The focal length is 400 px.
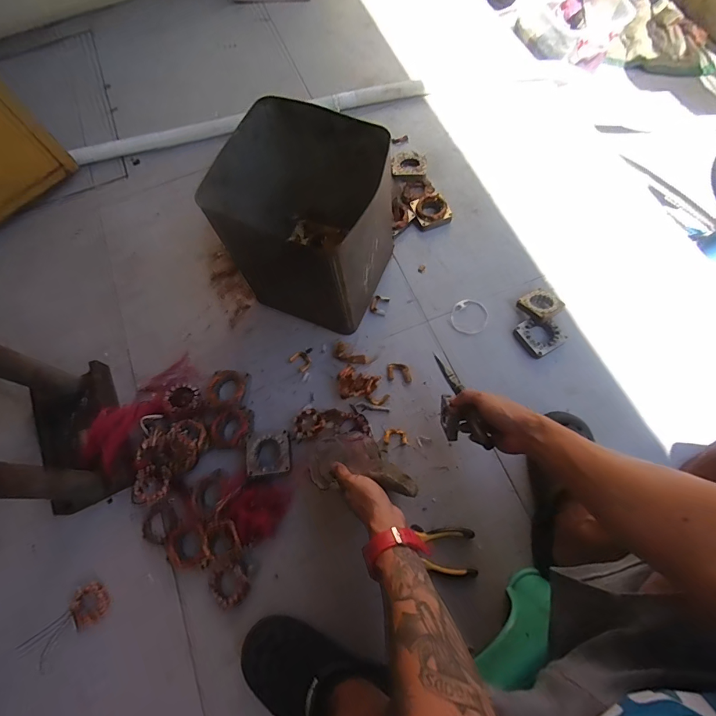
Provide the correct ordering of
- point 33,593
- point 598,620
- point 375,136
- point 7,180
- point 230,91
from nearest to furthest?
point 598,620
point 375,136
point 33,593
point 7,180
point 230,91

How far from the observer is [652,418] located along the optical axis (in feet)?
3.43

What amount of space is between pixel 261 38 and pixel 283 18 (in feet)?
0.33

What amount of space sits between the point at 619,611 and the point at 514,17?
1.75 meters

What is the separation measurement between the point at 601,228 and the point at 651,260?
0.507ft

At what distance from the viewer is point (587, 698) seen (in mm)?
357

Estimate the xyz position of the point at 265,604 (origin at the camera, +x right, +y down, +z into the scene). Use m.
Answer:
(-0.153, 0.410, 0.661)

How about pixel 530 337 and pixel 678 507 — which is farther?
pixel 530 337

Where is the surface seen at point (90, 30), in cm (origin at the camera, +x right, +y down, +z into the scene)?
(-80.7, -98.7, 119.7)

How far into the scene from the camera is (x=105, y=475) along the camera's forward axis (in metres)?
0.70

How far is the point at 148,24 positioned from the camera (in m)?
1.19

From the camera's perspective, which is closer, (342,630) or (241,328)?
(342,630)

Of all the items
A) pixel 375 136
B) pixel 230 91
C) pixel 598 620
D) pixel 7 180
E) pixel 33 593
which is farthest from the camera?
pixel 230 91

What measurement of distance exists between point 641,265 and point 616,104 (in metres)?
0.56

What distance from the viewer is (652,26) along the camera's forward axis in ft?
4.54

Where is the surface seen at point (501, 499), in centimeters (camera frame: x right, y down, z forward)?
(25.1, 24.7, 69.2)

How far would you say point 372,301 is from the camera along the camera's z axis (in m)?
0.83

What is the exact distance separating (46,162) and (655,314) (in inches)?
59.47

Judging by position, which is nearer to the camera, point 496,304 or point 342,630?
point 342,630

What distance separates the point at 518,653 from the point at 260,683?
368 millimetres

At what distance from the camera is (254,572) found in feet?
2.18

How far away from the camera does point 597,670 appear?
14.89 inches

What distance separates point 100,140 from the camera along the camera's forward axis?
103.8 centimetres
